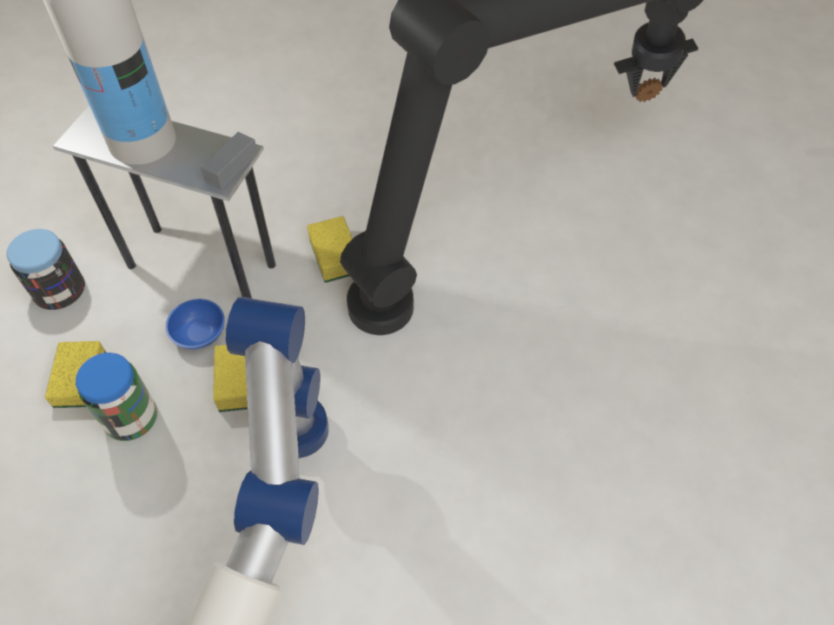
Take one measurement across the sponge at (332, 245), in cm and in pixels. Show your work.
Real size ≈ 9.9 cm
Endpoints: (325, 220), (341, 278)
Size in the image = √((341 - 325)² + (278 - 220)²) = 60 px
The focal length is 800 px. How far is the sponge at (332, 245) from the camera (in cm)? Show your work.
Distance from the camera = focal length × real size / size in the image = 800 × 9.9 / 60 = 132.0 cm
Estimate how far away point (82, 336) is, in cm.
119.4
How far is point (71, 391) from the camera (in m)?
1.106
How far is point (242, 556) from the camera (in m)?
0.777
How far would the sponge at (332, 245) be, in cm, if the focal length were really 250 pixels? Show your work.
Distance from the camera = focal length × real size / size in the image = 250 × 9.9 / 60 = 41.2 cm
